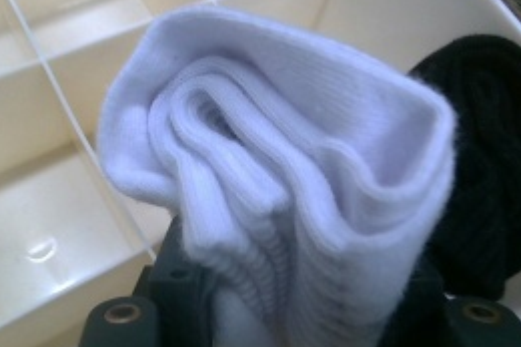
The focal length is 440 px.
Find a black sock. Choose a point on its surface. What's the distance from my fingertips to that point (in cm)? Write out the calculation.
Where the fingertips would meet: pixel (274, 243), depth: about 11.4 cm
Black sock: pixel (503, 175), depth: about 10.9 cm
Forward = object depth - fingertip depth = 10.9 - 11.4 = -0.5 cm
Right of the fingertips: about 5.8 cm
Down from the fingertips: about -1.7 cm
Total distance = sqrt(forward^2 + right^2 + down^2) = sqrt((-0.5)^2 + 5.8^2 + (-1.7)^2) = 6.1 cm
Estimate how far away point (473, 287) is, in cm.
10.8
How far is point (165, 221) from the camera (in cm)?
16.3
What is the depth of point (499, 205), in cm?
10.7
